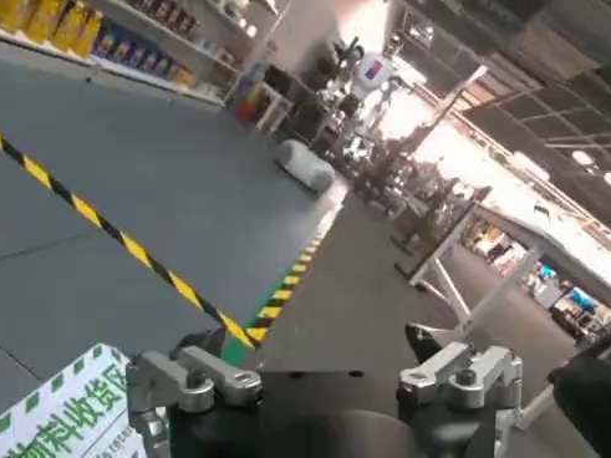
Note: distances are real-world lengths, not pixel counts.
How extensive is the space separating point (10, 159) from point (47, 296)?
0.559m

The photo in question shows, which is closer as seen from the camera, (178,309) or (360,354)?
(178,309)

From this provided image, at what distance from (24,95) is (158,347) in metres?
1.292

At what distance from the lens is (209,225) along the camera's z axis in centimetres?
171.6

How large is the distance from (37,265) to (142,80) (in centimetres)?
235.6

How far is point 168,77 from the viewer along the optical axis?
3.196 m

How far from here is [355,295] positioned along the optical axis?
7.240 feet

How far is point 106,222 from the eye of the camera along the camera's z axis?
3.958 feet

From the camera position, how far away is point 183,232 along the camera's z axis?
1.503 m

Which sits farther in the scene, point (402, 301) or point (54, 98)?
point (402, 301)

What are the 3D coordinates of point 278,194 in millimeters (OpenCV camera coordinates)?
(-209, -256, 3120)

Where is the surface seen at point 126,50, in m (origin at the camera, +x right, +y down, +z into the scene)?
(-1.139, -1.131, 2.603)

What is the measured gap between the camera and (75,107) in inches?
72.54

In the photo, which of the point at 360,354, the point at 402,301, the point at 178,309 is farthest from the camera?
the point at 402,301

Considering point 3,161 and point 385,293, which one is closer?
point 3,161

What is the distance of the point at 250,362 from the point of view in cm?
107.9

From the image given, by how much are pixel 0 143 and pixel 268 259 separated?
1043mm

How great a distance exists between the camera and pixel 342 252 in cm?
286.7

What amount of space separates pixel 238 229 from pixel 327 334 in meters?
0.654

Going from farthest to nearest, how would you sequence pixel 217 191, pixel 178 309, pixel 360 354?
1. pixel 217 191
2. pixel 360 354
3. pixel 178 309

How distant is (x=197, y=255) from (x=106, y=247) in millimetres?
355

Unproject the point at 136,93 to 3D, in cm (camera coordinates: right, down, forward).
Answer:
(-117.8, -93.5, 285.1)

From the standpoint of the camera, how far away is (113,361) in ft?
2.593
